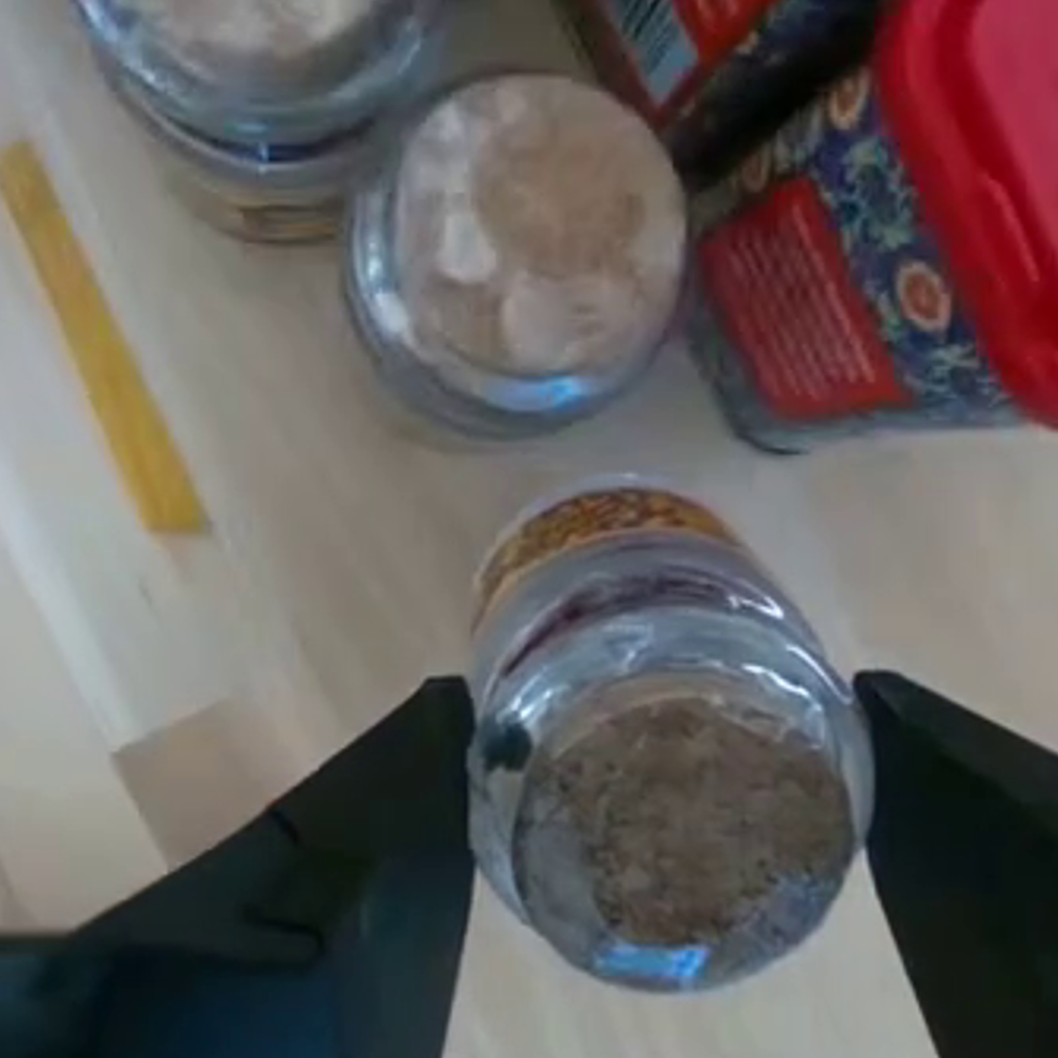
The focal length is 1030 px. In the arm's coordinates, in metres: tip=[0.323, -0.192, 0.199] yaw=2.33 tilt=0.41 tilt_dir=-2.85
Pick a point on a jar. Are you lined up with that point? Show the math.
Jar: pixel (667, 759)
Going straight down, the gripper lands at: (665, 730)
Error right in the image ≈ -0.006 m
Error up in the image ≈ 0.001 m
Image right, in the arm's axes = (cos(yaw), sin(yaw)) = (cos(2.33), sin(2.33)) = (-0.688, 0.725)
Image up, in the arm's axes = (-sin(yaw), cos(yaw)) = (-0.725, -0.688)
Move = error right × image right + error up × image up = -0.006 × (-0.688, 0.725) + 0.001 × (-0.725, -0.688) = (0.003, -0.005) m
Target = tip + move = (0.323, -0.192) + (0.003, -0.005) = (0.326, -0.197) m
Distance to move = √(0.003² + (-0.005)²) = 0.006 m
Lined up (within 0.02 m)? 0.006 < 0.02, so yes
